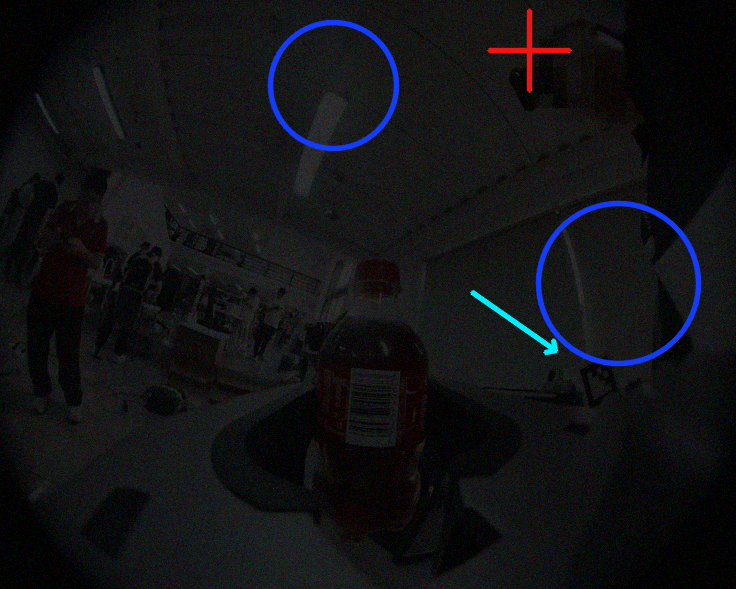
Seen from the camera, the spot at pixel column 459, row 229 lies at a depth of 1.86 m.
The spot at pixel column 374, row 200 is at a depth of 2.07 m.
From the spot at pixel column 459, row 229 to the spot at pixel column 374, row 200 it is 1.12 m.
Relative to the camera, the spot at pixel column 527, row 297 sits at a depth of 1.16 m.
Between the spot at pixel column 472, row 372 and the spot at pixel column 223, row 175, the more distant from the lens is the spot at pixel column 223, row 175.
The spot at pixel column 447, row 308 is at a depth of 1.90 m.
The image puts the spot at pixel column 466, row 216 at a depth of 1.70 m.
